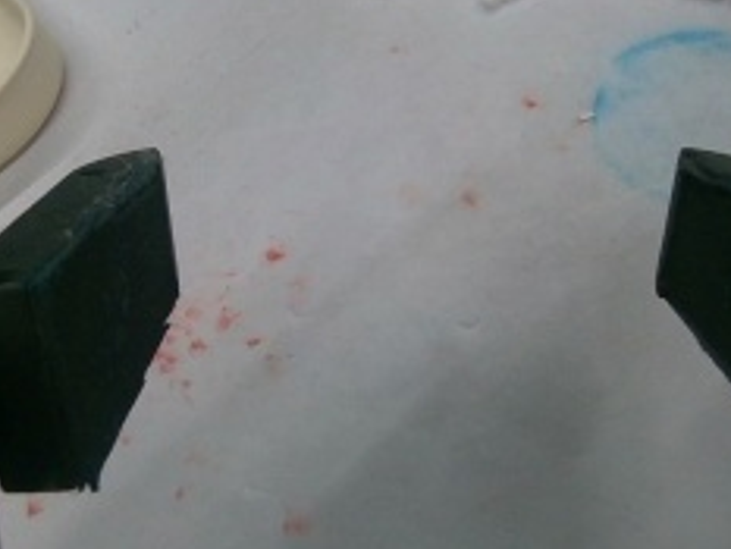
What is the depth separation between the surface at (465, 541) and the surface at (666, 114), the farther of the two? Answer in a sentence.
That's about 0.029 m.
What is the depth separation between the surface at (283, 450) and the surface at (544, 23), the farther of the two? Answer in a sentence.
That's about 0.034 m.
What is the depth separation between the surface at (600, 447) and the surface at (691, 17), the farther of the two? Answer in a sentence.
That's about 0.038 m.
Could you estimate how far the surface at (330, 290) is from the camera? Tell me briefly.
Estimated at 0.148 m.
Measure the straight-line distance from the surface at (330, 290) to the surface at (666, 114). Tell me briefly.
0.083 m or so.
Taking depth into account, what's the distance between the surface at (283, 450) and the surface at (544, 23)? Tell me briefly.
Estimated: 0.120 m.
